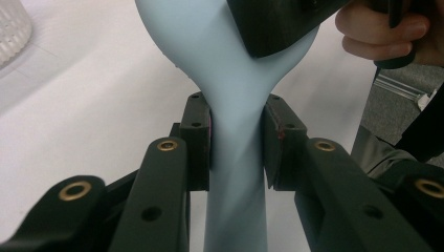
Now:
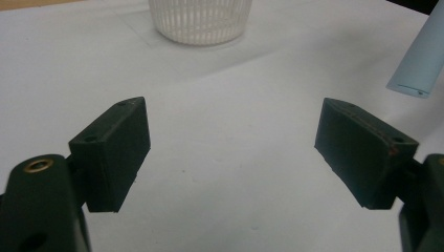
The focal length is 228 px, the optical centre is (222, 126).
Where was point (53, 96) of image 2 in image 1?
out of view
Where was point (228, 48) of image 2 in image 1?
[10, 75]
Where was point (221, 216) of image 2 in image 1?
out of view
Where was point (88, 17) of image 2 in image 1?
out of view
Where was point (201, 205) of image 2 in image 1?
out of view
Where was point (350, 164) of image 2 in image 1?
on the gripper
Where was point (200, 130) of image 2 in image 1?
out of view
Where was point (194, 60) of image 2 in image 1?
out of view
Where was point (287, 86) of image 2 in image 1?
[91, 116]
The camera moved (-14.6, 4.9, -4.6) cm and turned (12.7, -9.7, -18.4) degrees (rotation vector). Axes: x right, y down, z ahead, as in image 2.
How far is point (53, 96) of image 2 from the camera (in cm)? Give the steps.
In image 1: out of view, so can't triangulate
Depth by eye: about 20.2 cm
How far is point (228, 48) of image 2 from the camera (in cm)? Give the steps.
In image 1: (10, 75)
Lens distortion: small
Without the rotation = (10, 75) rotated by (-12.7, 9.7, 18.4) degrees = (94, 80)
Disparity in x = 94 - 228 = -134 px
Pixels from centre = 94 - 222 = -128 px
Depth = (focal length * move right - pixels from centre * move ahead) / disparity = (228 * (-14.6) - (-128) * (-4.6)) / (-134) = (-3328.8 - 588.8) / (-134) = -3917.6 / (-134) = 29.2 cm
